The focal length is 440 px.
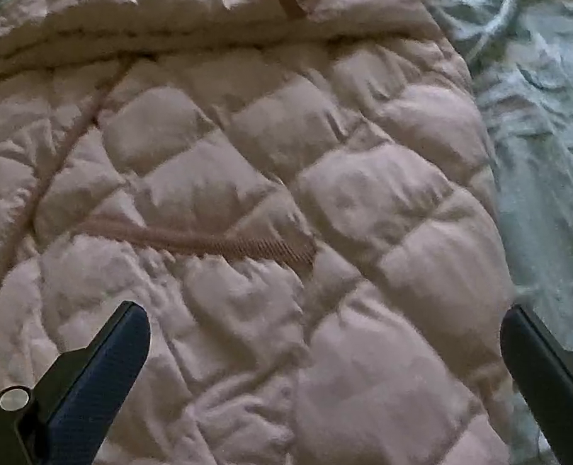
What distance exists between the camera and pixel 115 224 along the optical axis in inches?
8.92

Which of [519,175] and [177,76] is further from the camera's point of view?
[177,76]

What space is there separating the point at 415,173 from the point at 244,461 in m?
0.153

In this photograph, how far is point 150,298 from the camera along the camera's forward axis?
7.68 inches

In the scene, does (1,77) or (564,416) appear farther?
(1,77)

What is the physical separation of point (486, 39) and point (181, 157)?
0.834 feet

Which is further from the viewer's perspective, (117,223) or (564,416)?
(117,223)

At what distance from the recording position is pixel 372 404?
146mm

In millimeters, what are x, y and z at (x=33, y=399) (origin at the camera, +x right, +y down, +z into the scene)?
(-51, 34, 71)

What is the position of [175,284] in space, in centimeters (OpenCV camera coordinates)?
(-5.2, 2.5, 19.9)

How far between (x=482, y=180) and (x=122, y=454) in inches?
8.37

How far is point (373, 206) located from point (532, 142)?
127mm

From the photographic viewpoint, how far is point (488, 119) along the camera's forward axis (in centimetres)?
25.7

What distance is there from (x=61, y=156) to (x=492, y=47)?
34.0 cm

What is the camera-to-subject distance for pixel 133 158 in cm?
25.5

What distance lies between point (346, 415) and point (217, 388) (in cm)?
5.4

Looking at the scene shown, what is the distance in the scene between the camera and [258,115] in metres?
0.260

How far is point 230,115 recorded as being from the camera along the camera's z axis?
266 mm

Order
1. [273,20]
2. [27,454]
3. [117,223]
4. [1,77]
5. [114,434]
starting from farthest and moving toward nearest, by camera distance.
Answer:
[1,77] → [273,20] → [117,223] → [114,434] → [27,454]

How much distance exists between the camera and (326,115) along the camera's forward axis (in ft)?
0.823

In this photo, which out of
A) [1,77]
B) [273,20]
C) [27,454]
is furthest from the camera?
[1,77]

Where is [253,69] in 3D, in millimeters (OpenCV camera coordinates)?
(-25, -115, 294)

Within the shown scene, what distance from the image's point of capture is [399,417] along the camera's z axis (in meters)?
0.141
